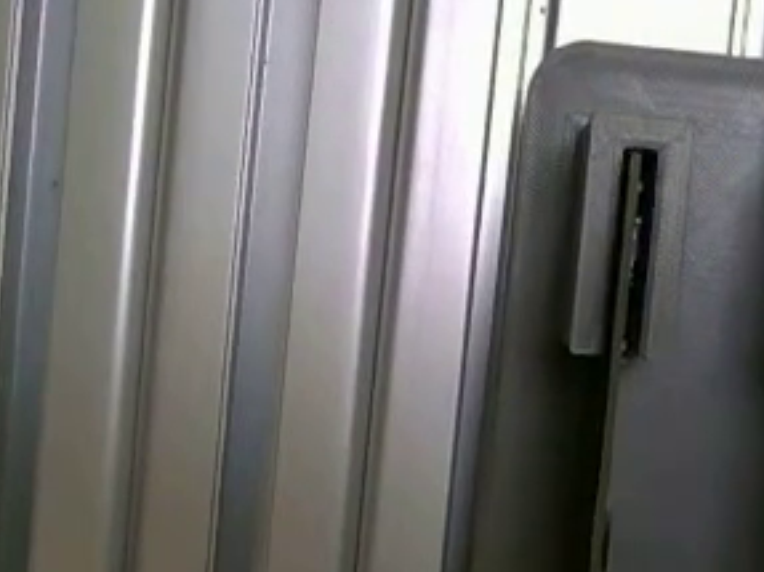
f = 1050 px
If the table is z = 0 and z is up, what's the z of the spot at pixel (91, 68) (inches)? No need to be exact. About 0 in.
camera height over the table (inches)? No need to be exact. About 7 in.
